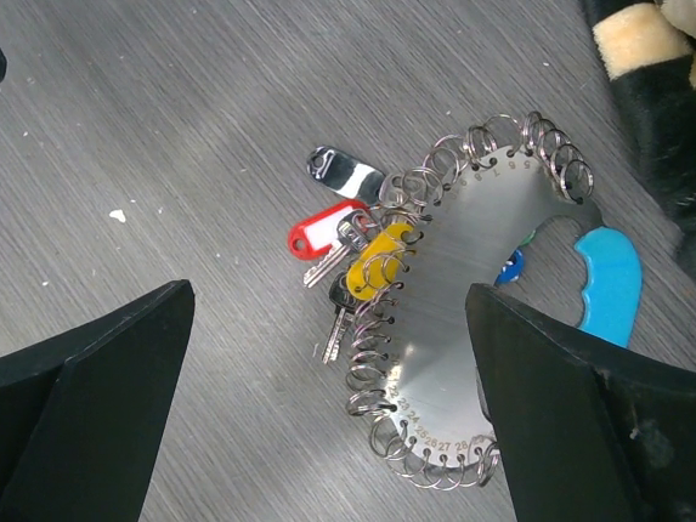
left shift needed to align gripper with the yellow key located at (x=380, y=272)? nope
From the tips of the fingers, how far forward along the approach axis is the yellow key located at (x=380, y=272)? 2.7 in
